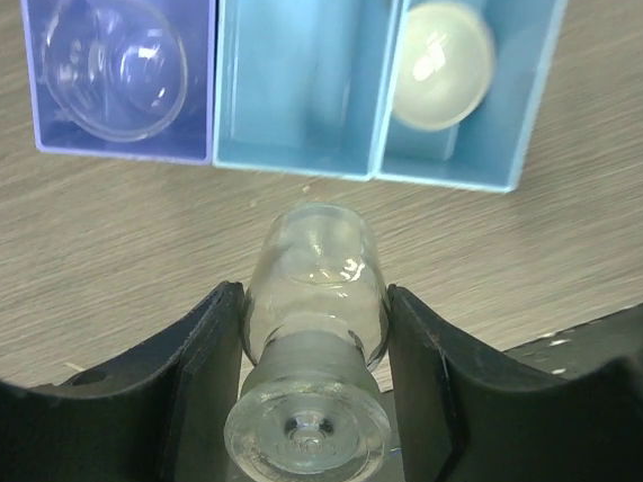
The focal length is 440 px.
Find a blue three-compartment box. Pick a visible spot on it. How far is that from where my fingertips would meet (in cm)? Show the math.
Where the fingertips would meet: pixel (315, 294), depth ≈ 14.9 cm
Blue three-compartment box: pixel (302, 164), depth ≈ 21.2 cm
Ahead = object depth - fingertip depth = 21.2 - 14.9 = 6.3 cm
Right of the fingertips ≈ -0.8 cm
Down from the fingertips ≈ -5.4 cm
Straight-line distance = √(ahead² + right² + down²) = √(6.3² + (-0.8)² + (-5.4)²) = 8.3 cm
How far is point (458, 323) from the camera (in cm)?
32.9
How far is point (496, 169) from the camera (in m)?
0.229
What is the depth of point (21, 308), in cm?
28.3
